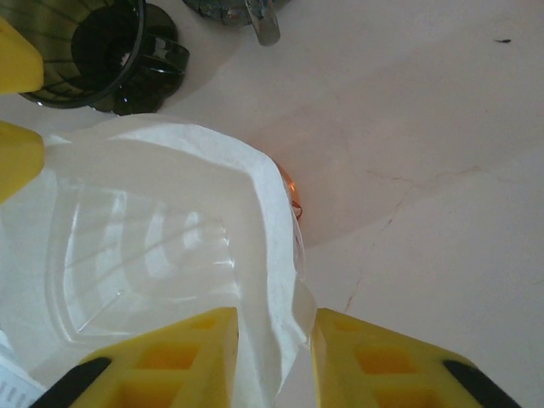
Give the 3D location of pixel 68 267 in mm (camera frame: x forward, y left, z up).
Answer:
(123, 75, -23)

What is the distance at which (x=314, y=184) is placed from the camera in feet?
0.892

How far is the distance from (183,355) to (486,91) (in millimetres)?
284

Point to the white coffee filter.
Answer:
(171, 161)

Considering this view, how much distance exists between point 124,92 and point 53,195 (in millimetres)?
178

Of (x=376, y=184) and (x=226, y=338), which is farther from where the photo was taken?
(x=376, y=184)

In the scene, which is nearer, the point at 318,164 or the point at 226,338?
the point at 226,338

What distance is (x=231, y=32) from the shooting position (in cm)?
26.8

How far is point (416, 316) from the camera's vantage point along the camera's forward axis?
0.895 ft

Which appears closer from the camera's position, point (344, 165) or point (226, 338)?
point (226, 338)

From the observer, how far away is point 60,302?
120 millimetres

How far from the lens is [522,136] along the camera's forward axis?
253 millimetres

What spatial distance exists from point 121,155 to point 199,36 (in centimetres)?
20.2

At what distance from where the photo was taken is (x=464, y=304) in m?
0.268

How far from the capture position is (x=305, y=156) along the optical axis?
0.888 feet

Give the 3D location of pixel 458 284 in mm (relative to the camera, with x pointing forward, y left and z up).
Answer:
(267, -152, -65)

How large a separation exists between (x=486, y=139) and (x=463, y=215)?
6.1 cm

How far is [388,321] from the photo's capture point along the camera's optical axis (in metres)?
0.275
